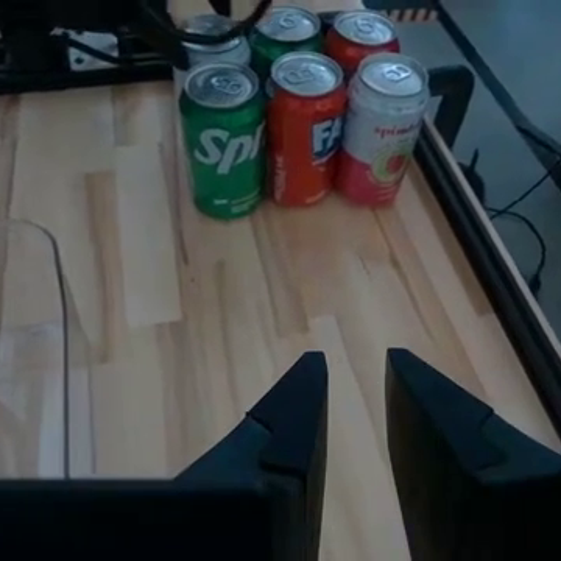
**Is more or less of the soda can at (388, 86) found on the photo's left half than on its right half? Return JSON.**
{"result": "less"}

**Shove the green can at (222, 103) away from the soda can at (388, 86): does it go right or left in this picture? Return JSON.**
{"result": "left"}

